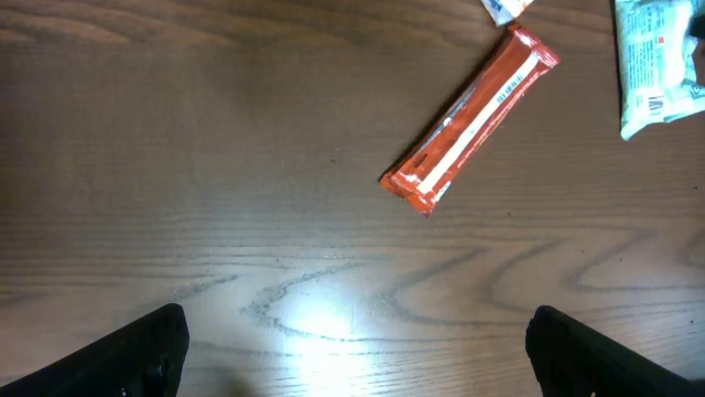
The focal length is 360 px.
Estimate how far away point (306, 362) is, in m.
0.313
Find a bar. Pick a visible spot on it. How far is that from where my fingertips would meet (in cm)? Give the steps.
Where the fingertips would meet: pixel (351, 326), depth ≈ 9.5 cm
Bar: pixel (468, 121), depth ≈ 29.4 cm
Ahead = object depth − fingertip depth = 29.4 − 9.5 = 19.9 cm
Right of the fingertips ≈ 9.4 cm
Down from the fingertips ≈ -9.8 cm
Distance = √(ahead² + right² + down²) = √(19.9² + 9.4² + (-9.8)²) = 24.1 cm
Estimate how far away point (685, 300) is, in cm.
39.1
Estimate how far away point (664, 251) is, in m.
0.377
